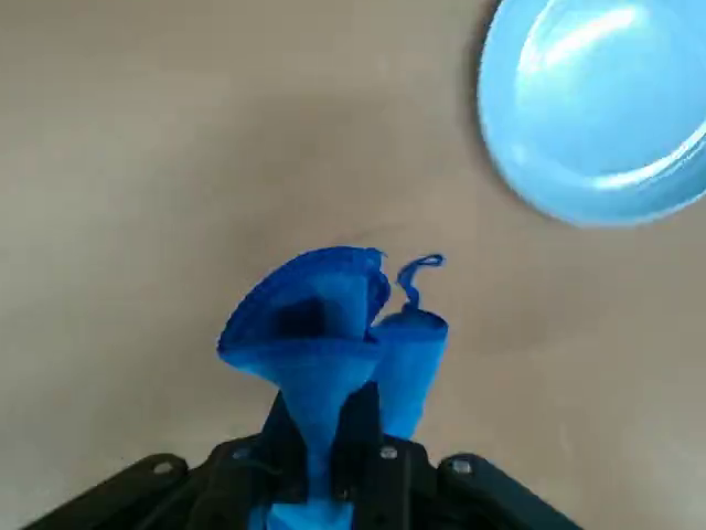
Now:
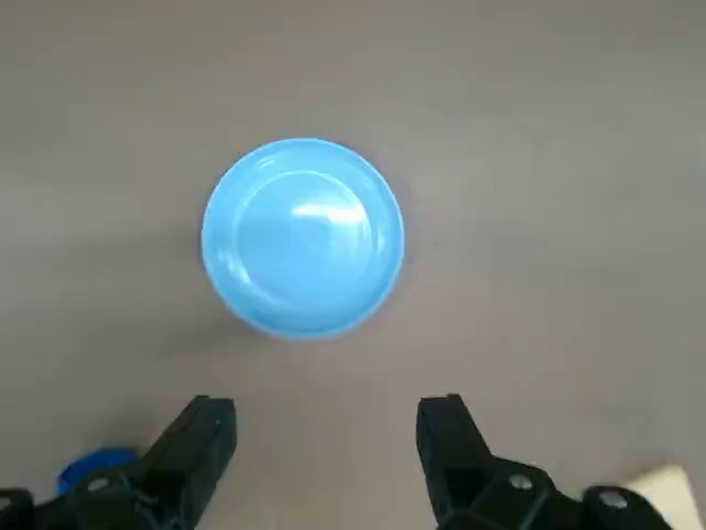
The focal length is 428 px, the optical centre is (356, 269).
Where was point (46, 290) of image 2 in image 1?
[276, 222]
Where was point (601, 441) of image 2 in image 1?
out of view
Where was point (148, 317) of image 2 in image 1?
[403, 235]
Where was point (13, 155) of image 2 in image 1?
[199, 46]
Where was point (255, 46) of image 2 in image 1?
out of view
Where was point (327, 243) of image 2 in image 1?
[660, 80]
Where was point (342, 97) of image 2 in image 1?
out of view
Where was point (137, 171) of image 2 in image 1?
[361, 29]
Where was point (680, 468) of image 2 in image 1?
out of view
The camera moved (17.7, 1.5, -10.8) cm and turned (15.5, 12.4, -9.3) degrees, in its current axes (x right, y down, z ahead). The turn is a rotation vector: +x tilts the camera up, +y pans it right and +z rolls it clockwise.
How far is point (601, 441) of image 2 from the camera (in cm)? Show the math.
In image 1: out of view, so can't triangulate
Estimated depth ≈ 52.2 cm
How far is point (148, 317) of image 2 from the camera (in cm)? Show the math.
In image 1: (403, 235)
Lens distortion: small
Corrected for the turn = (403, 235) rotated by (-15.5, -12.4, 9.3) degrees = (305, 352)
Parallax in x = 305 − 148 = 157 px
Pixels from centre = 305 − 356 = -51 px
Depth = (focal length × move right − pixels from centre × move ahead) / parallax = (428 × 17.7 − (-51) × (-10.8)) / 157 = (7575.6 − 550.8) / 157 = 7024.8 / 157 = 44.7 cm
